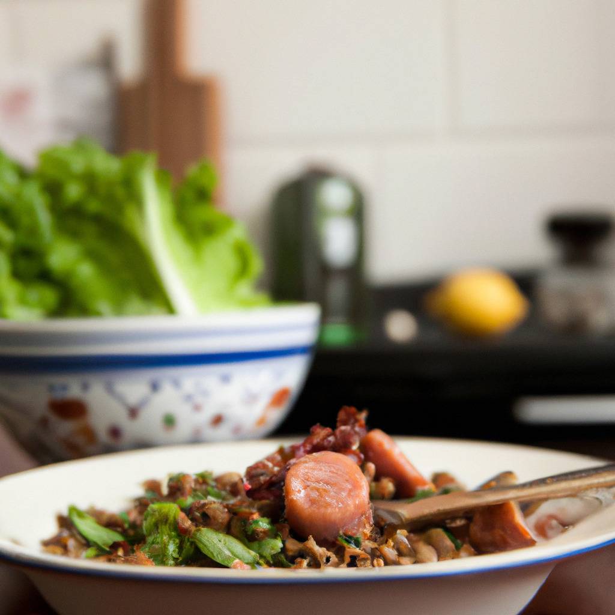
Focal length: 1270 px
Which is bigger, the crispy bacon bit located at column 315, row 442 or the lemon located at column 478, row 302? Reply in plain English.
Answer: Comparing the real dimensions of the lemon located at column 478, row 302 and the crispy bacon bit located at column 315, row 442, the bigger is the lemon.
Is the width of the dark green bottle located at column 322, row 251 above 4cm? (Y/N)
Answer: Y
Need the dark green bottle located at column 322, row 251's length. In cm, please. Reply in plain English.
Answer: The maximum extent of the dark green bottle located at column 322, row 251 is roughly 17.3cm.
closer one? the sausage round located at column 327, row 496 / the dark green bottle located at column 322, row 251
Reply in plain English.
Answer: Of the two, the sausage round located at column 327, row 496 and the dark green bottle located at column 322, row 251, the one nearest the camera is the sausage round.
Not the length, the width: how wide is the sausage round located at column 327, row 496 (cm)? Reply in plain English.
Answer: A gripper closing on the sausage round located at column 327, row 496 needs an opening of about 3.0cm.
open gripper how much for the lemon located at column 478, row 302 (cm)? Reply in plain English.
Answer: The width of the lemon located at column 478, row 302 is 6.3cm.
Report the point-to-point distance between the lemon located at column 478, row 302 and the dark green bottle located at column 322, row 251. In cm, please. Reply in plain English.
Answer: distance from the lemon located at column 478, row 302 to the dark green bottle located at column 322, row 251 is roughly 16.3cm
